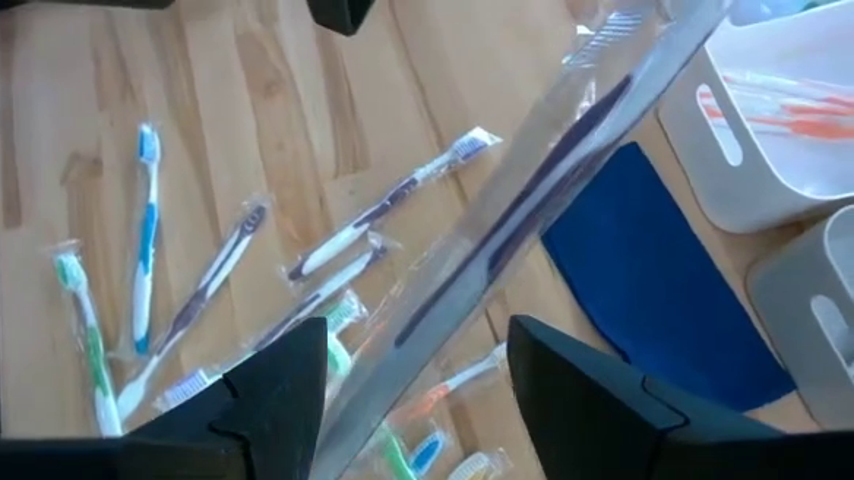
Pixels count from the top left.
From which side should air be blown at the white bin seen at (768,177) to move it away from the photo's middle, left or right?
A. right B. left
B
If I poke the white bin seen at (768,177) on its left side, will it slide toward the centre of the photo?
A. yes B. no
B
